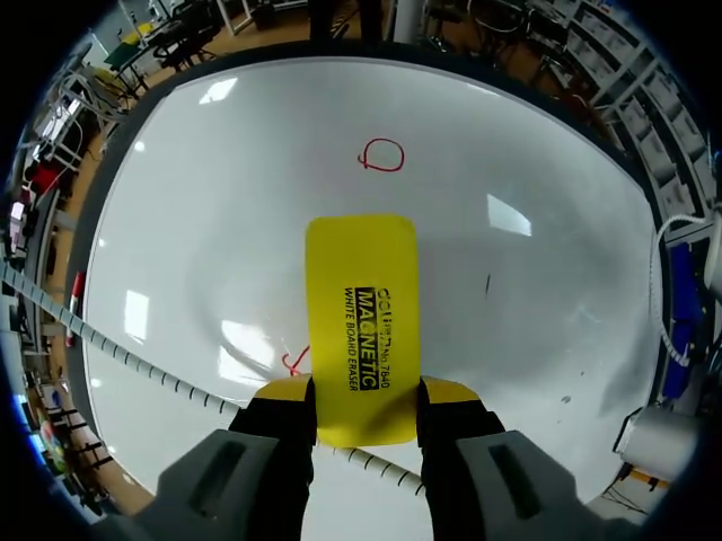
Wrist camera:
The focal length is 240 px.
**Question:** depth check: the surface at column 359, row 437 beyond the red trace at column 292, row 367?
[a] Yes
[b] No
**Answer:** b

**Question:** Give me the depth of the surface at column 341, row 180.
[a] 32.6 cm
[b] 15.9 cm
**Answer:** b

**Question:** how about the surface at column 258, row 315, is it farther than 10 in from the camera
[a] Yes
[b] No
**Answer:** b

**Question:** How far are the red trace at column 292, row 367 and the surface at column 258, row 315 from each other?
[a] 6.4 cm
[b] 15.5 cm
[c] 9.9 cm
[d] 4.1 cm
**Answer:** d

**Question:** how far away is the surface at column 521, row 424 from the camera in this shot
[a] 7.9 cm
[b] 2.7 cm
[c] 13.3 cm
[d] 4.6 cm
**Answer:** c

